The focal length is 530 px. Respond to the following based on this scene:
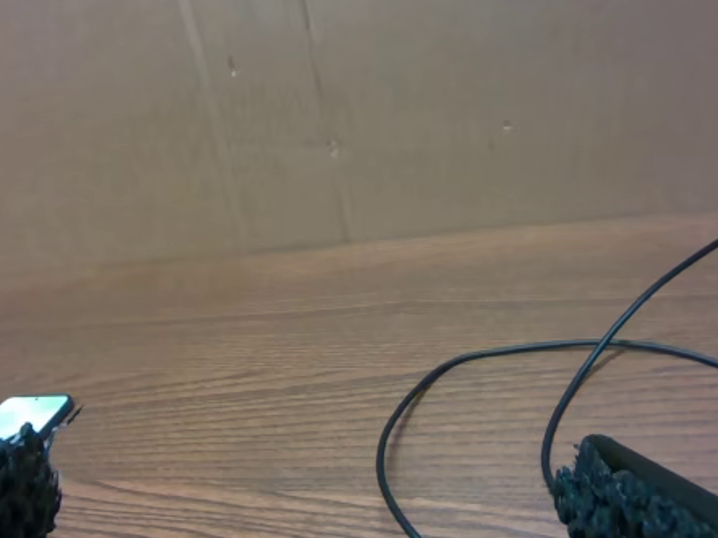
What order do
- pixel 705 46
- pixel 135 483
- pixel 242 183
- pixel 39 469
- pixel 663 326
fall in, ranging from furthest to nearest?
pixel 242 183 > pixel 705 46 > pixel 663 326 > pixel 135 483 > pixel 39 469

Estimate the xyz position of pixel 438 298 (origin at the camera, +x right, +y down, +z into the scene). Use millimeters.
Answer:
(74, 28, 501)

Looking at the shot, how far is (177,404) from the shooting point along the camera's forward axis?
0.42 meters

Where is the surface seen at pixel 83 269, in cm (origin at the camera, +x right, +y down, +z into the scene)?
(-41.1, 0.1, 75.4)

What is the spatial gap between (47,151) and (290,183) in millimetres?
347

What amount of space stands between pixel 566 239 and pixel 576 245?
0.056ft

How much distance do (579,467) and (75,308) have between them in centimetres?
66.4

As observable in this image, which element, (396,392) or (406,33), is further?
(406,33)

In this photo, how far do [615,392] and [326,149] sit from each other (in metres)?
0.40

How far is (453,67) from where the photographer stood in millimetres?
557

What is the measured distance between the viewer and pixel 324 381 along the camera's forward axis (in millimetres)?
416

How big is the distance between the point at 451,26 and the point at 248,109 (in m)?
0.24

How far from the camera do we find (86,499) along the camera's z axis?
13.45 inches

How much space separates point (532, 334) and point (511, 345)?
0.02 m

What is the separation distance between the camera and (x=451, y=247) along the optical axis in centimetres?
59.9

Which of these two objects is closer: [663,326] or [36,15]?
[663,326]

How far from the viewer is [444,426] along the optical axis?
1.156 feet

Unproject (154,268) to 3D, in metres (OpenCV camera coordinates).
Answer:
(-0.281, -0.001, 0.703)

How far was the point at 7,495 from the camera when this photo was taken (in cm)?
7.5

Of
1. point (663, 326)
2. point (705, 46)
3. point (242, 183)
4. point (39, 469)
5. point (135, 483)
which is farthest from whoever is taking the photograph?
point (242, 183)

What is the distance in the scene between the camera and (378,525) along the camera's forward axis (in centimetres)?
29.3

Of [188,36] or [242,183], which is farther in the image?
[242,183]

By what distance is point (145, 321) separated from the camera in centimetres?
56.6
